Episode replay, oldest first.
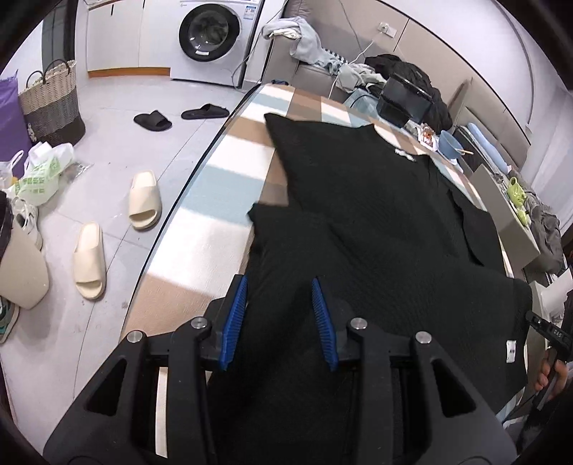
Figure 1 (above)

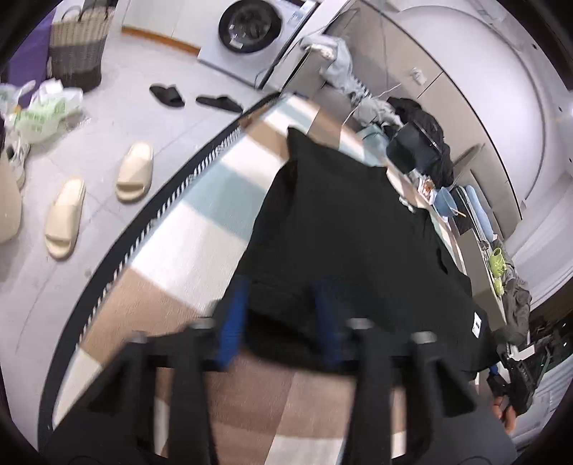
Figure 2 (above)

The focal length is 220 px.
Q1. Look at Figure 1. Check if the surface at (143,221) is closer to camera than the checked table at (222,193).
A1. No

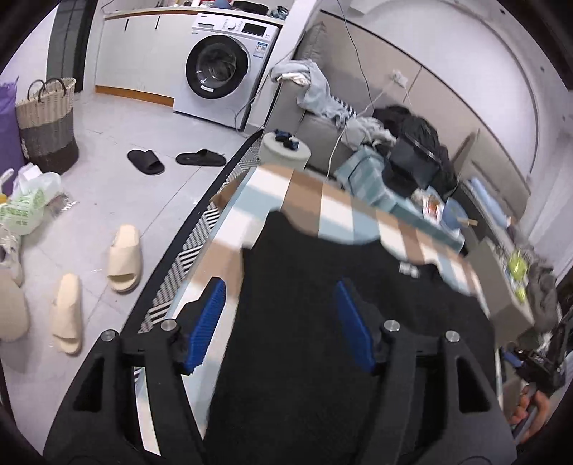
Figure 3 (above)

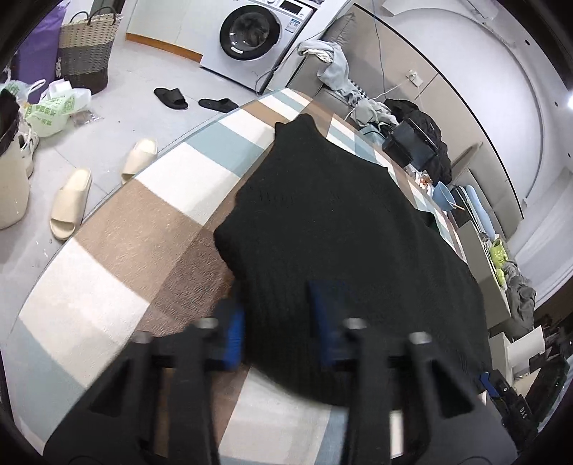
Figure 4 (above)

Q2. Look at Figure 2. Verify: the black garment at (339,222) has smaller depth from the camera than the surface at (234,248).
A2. No

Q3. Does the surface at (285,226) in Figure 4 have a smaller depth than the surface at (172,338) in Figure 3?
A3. No

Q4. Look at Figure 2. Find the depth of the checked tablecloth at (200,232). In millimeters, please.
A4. 154 mm

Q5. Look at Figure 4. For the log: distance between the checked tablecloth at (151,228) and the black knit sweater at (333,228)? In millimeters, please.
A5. 134 mm

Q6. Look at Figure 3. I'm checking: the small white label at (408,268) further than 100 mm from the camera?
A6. Yes

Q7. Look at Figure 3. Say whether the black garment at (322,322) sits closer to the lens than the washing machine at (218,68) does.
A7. Yes

